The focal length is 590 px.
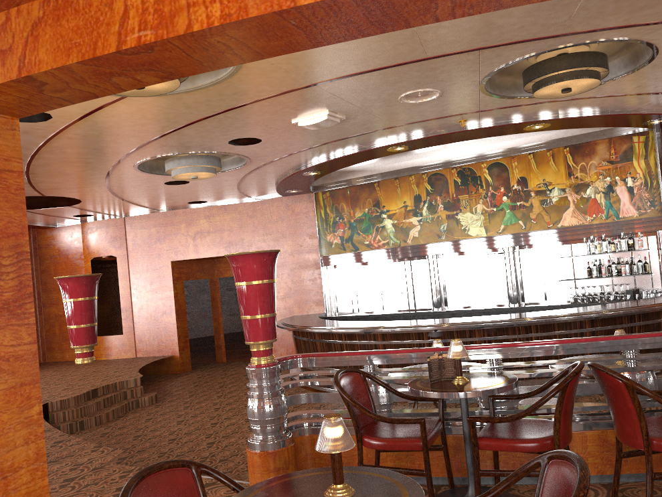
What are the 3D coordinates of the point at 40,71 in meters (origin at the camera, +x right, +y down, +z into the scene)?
(-0.80, -0.49, 1.64)

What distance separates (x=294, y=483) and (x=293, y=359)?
219cm

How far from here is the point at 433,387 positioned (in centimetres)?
340

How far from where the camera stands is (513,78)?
21.8ft

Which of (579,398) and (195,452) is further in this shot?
(579,398)

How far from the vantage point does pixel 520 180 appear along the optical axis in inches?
400

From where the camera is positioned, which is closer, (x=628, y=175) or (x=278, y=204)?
(x=628, y=175)

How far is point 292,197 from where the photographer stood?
489 inches

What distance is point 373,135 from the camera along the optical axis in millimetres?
7917

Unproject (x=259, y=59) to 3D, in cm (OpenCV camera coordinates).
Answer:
(-20, -54, 170)

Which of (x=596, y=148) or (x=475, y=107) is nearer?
(x=475, y=107)

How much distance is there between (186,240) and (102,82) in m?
11.5

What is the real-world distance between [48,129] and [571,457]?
19.8ft

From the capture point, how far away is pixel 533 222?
396 inches

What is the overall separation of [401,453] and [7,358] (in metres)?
2.71

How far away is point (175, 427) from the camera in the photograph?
7.85 m

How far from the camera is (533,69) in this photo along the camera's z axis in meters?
5.80

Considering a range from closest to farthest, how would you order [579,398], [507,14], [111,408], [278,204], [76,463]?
[507,14], [76,463], [579,398], [111,408], [278,204]

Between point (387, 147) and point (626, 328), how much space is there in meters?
3.99

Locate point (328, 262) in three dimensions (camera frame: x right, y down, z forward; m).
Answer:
(-0.04, 0.30, 12.22)

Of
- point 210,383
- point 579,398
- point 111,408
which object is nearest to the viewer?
point 579,398

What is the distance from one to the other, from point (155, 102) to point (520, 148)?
6.60 meters

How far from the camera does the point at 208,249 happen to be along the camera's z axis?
12.9 metres
